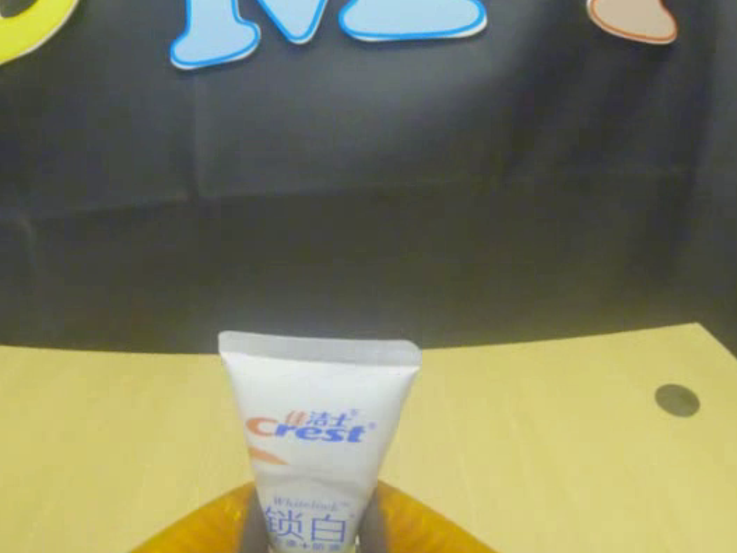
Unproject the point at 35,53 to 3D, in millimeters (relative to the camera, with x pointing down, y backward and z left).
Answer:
(-345, -401, 426)

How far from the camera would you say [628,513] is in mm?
250

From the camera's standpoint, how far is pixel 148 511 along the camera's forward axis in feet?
0.879

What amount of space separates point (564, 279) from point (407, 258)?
0.195m

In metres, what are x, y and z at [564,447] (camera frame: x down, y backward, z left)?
(0.159, -0.328, -0.169)

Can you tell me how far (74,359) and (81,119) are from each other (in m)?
0.343

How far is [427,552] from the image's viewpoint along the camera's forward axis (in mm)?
93

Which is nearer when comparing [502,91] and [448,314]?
[502,91]

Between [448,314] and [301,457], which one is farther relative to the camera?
[448,314]

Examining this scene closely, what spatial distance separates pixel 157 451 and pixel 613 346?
1.595 feet

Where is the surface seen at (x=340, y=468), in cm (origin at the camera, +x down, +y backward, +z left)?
(5.4, -10.2, 0.6)

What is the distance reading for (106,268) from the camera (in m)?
0.520

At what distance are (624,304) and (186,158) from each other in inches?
22.74

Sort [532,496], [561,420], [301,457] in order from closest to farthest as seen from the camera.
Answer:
[301,457]
[532,496]
[561,420]

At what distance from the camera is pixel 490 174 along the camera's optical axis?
0.465 m

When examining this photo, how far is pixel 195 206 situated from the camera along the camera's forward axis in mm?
489

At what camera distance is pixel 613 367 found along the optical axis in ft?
1.380

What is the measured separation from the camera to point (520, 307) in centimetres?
52.2

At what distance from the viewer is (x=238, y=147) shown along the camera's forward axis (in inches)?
18.20

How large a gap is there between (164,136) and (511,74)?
1.296 ft

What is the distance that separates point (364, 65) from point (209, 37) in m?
0.179

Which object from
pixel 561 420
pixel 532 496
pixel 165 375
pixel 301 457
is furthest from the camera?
pixel 165 375

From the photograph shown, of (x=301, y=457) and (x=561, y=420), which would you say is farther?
(x=561, y=420)
